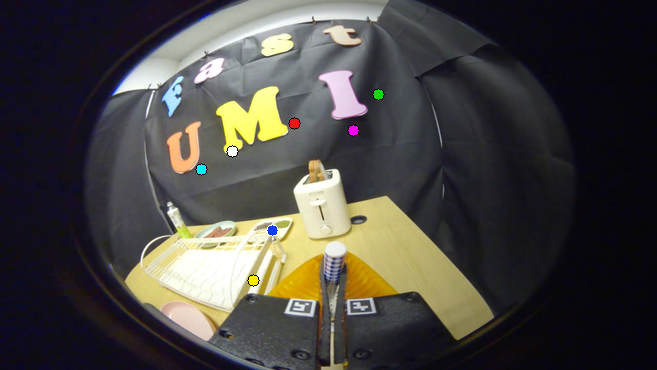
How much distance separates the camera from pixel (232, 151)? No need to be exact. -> Roughly 664 millimeters.
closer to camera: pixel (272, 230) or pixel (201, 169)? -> Pixel (272, 230), I think.
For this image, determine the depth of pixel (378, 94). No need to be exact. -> The depth is 626 millimeters.
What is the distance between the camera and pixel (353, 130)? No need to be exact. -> 674 millimeters from the camera.
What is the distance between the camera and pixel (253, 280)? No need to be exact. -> The camera is 201 millimeters from pixel (253, 280).
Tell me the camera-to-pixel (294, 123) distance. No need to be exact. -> It's roughly 657 millimeters from the lens.
